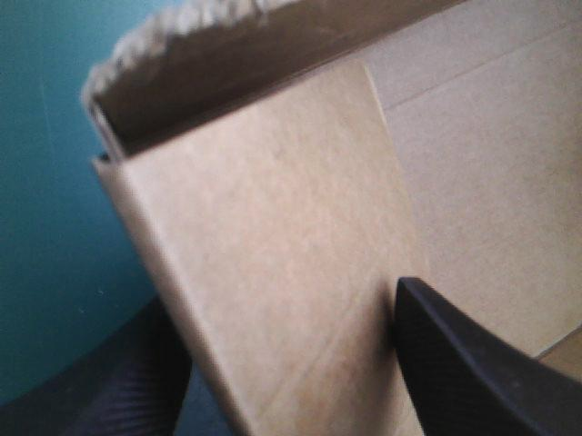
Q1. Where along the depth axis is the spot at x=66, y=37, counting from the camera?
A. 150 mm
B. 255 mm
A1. B

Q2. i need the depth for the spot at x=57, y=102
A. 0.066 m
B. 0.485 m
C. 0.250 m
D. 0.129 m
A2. C

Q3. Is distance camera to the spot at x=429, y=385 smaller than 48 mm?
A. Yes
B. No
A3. B

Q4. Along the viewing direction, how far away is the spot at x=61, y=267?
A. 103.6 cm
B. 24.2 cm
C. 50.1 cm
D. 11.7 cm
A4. B

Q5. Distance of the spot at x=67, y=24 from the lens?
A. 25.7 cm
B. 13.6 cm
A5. A

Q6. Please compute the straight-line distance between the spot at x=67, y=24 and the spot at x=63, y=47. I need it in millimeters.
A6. 14 mm

